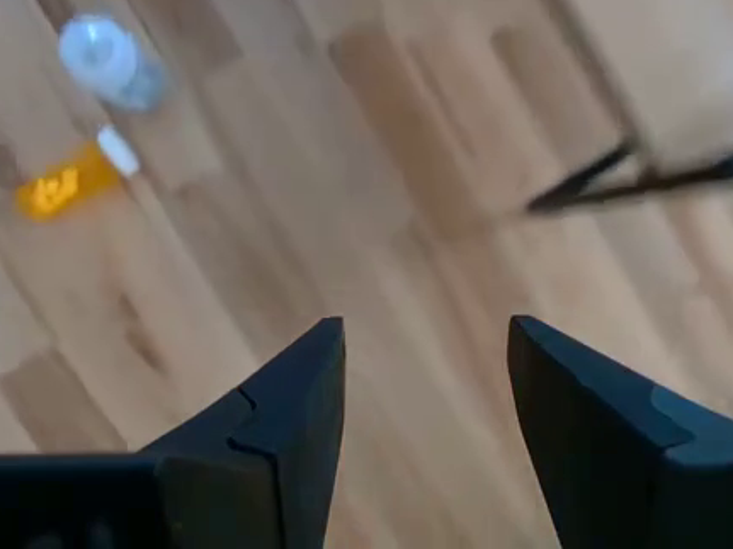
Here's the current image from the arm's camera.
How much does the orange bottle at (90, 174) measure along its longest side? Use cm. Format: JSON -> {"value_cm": 7.3}
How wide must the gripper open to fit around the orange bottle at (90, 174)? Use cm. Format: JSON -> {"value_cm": 2.4}
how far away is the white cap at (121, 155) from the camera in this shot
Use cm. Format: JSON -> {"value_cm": 30.5}
